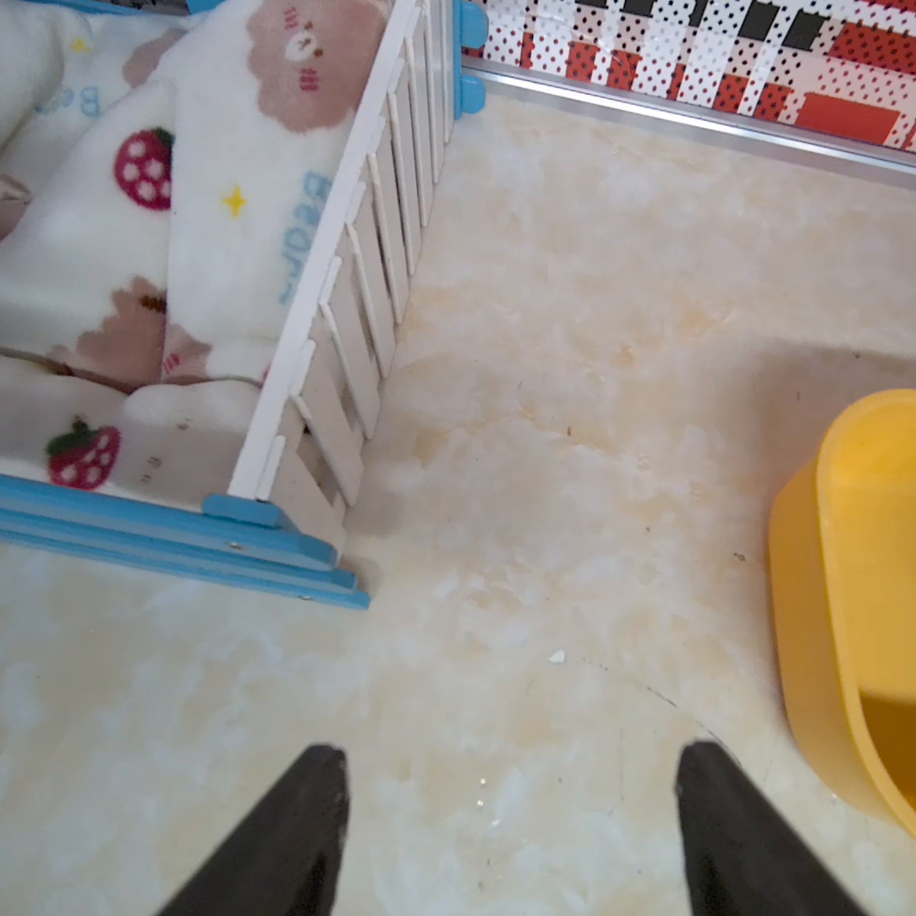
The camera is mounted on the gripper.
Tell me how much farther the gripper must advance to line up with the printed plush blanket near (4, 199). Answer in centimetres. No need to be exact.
24 cm from the fingertips.
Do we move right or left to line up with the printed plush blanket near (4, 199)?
The printed plush blanket near (4, 199)? left.
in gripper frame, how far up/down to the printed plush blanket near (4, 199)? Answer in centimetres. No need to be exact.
Move the gripper 7 cm up.
